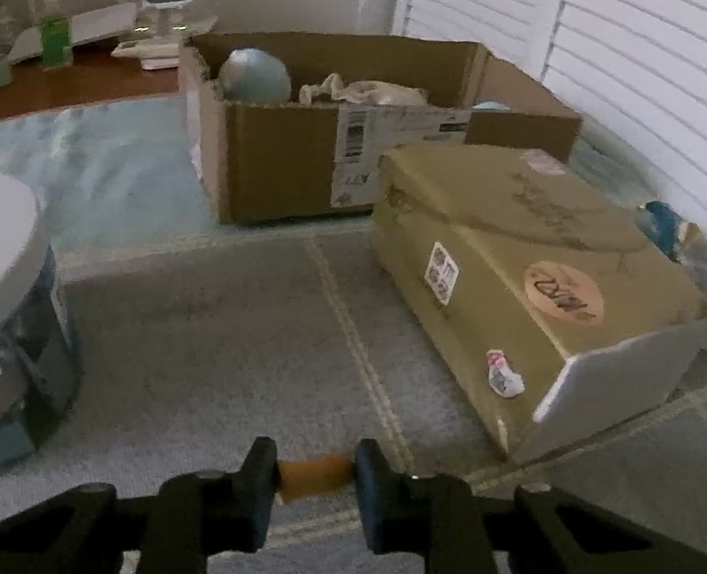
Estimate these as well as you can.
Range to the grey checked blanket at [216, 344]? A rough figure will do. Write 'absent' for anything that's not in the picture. About 0.21 m.
